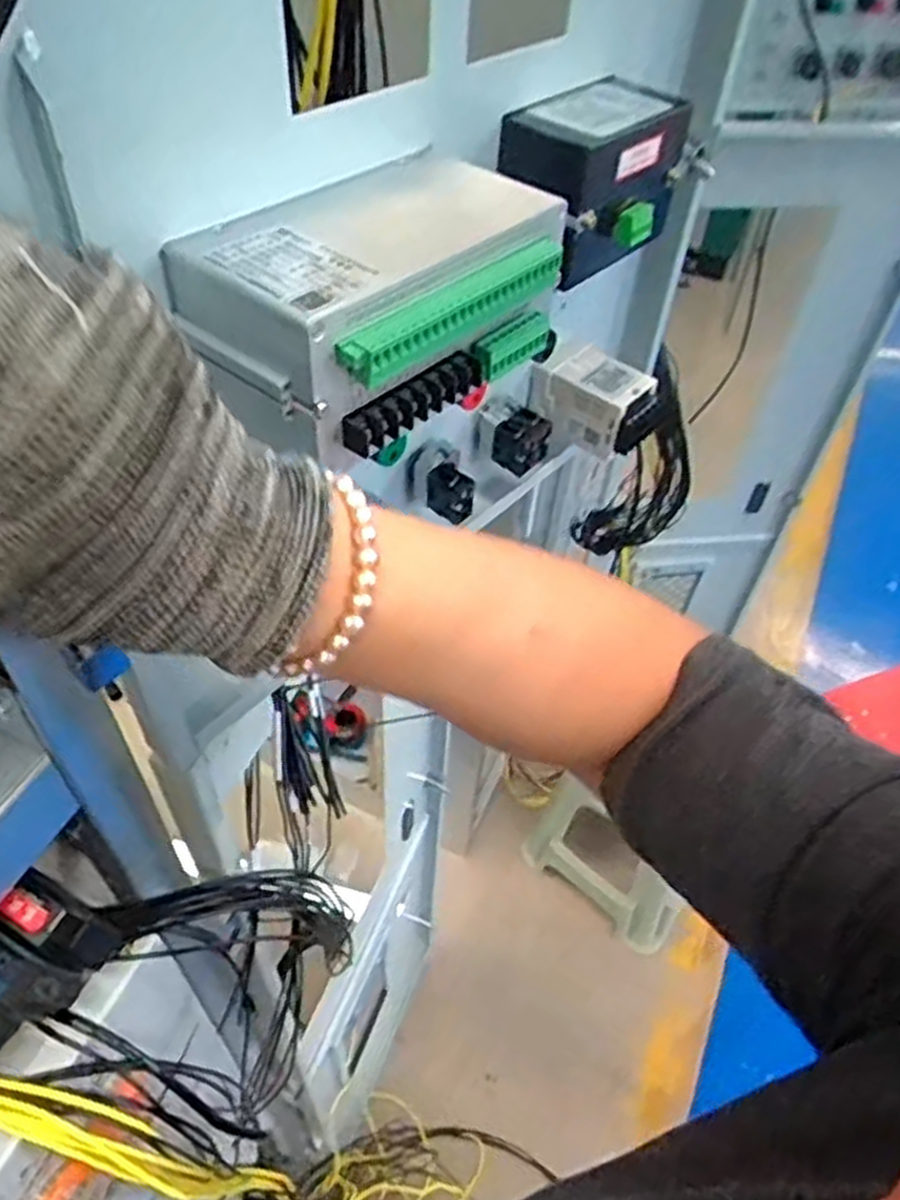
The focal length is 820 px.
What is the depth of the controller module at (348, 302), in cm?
33.3
